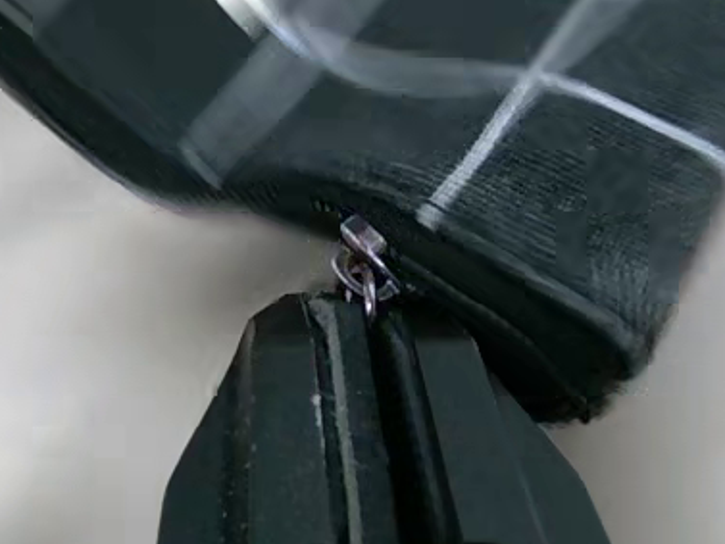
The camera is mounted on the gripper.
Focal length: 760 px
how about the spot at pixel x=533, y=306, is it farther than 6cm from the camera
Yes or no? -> Yes.
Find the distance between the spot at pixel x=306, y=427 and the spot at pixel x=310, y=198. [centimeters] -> 3.6cm.
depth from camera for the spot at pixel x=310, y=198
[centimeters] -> 9.3cm.
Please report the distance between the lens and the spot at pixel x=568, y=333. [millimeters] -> 82mm.
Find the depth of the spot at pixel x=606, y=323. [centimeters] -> 8.2cm.
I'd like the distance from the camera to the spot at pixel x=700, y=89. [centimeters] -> 10.6cm.
